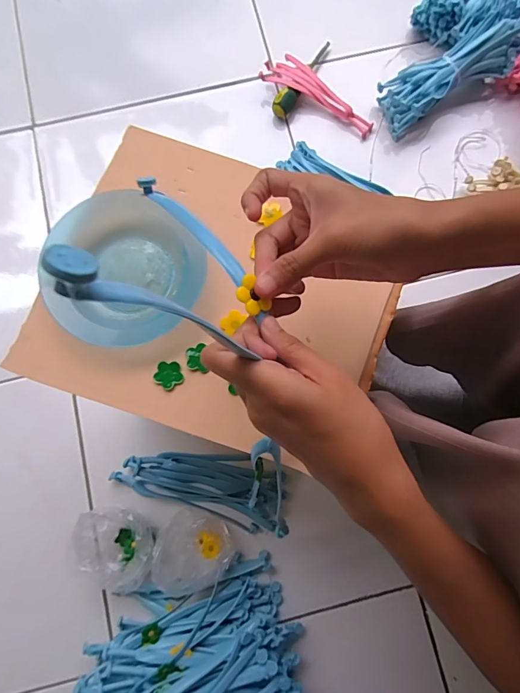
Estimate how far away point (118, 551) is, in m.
0.485
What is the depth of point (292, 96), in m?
0.644
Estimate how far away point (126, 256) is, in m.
0.318
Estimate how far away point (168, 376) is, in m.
0.327
